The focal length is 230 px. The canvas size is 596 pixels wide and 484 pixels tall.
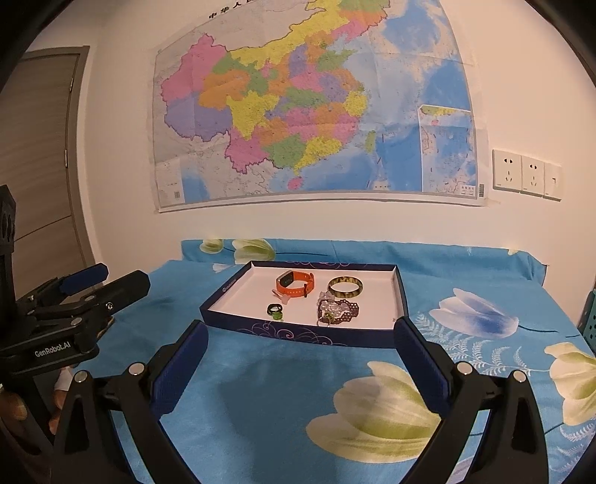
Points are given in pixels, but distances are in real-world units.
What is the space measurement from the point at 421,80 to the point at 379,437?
0.583 meters

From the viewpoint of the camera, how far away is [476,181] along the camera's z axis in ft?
1.178

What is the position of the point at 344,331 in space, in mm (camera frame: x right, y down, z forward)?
(54, 88, 259)

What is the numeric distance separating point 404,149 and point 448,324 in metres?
0.339

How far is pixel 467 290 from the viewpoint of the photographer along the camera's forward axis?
1.089ft

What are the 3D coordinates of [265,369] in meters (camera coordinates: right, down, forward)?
(-0.040, 0.132, 0.245)

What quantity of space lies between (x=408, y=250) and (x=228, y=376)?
413 millimetres

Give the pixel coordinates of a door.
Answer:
[41, 167]

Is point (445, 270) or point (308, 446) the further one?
point (445, 270)

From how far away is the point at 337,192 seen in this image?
47.5cm

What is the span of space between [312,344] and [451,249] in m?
0.366

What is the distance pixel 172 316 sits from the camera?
0.347 meters

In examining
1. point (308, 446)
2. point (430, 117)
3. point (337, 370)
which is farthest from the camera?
point (430, 117)

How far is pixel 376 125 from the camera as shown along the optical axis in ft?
1.285

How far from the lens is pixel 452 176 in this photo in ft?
1.238

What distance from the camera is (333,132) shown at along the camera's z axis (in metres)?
0.424

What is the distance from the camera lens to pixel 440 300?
320mm

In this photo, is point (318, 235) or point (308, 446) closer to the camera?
point (308, 446)
